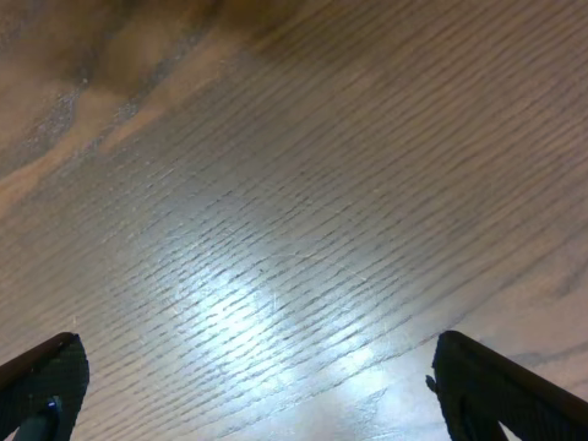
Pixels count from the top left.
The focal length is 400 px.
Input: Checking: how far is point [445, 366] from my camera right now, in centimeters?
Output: About 9.5 cm.
